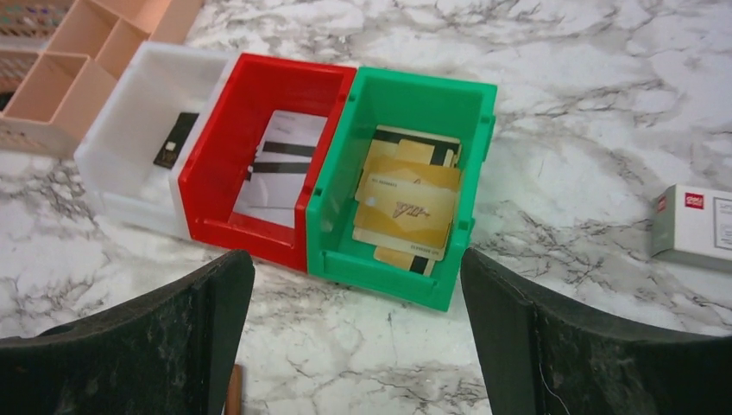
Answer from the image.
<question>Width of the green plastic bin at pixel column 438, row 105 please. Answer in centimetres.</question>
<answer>Something like 11.7 cm.</answer>
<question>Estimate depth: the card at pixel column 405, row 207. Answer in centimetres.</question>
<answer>The camera is 34.7 cm from the card at pixel column 405, row 207.</answer>
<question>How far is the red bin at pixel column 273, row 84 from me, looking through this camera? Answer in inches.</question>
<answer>Depth: 14.6 in.</answer>
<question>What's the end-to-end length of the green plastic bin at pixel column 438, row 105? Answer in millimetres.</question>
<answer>Probably 183 mm.</answer>
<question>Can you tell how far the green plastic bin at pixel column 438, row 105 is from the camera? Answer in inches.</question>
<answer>13.1 in, roughly.</answer>
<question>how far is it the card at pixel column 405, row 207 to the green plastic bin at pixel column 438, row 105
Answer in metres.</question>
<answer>Close to 0.096 m.</answer>
